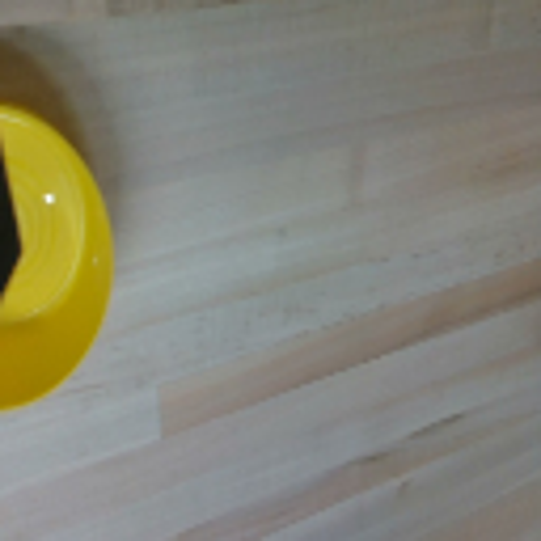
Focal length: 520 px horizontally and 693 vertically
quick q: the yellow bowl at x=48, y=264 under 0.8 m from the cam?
yep
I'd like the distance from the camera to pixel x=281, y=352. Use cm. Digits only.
43
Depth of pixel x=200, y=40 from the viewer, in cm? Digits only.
34
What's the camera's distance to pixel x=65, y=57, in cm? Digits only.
32
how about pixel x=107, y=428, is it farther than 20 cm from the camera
yep
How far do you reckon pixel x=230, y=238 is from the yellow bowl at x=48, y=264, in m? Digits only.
0.12
